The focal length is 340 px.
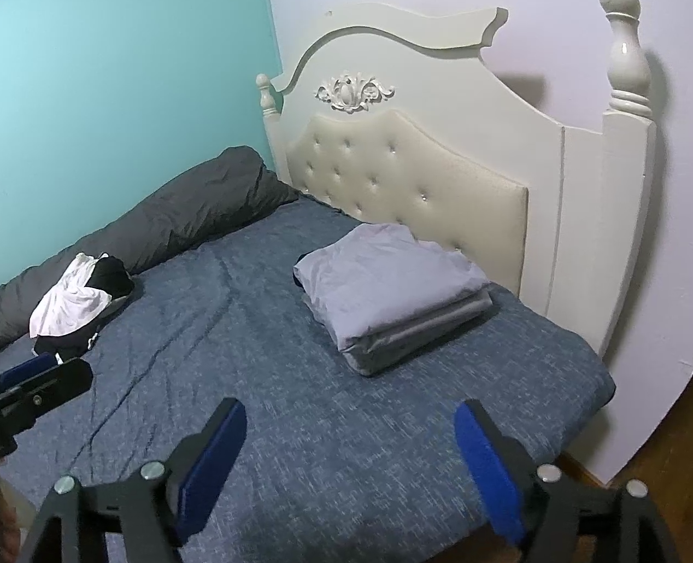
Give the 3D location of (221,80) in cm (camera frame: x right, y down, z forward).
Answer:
(-44.2, -72.6, 98.3)

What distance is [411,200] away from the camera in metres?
0.721

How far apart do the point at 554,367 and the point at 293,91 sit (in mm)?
988

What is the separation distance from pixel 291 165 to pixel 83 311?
2.742 ft

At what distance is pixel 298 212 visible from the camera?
1.095m

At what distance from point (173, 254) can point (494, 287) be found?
1033 millimetres

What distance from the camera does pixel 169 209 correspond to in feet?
3.484

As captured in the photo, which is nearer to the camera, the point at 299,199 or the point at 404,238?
the point at 404,238

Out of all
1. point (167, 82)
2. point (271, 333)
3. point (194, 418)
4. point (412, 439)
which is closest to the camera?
point (412, 439)

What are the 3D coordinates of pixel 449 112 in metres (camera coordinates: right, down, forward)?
(0.182, -0.309, 0.536)

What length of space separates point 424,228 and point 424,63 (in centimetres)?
35.7

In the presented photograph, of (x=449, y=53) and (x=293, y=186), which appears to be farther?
(x=293, y=186)

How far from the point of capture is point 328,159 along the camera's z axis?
93.6 cm

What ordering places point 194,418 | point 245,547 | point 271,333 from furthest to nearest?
1. point 271,333
2. point 194,418
3. point 245,547

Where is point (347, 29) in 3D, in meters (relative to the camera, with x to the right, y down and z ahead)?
(0.000, -0.579, 0.611)

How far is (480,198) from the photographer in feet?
1.816

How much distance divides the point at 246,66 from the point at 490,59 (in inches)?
34.32

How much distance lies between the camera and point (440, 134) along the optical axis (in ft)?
1.900

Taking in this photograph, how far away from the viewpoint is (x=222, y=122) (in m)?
1.079

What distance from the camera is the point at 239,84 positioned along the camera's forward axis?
1.019 m

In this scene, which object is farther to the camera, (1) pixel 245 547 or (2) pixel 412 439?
(2) pixel 412 439

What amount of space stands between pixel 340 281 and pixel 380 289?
81mm

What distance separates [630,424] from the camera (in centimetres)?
45.2
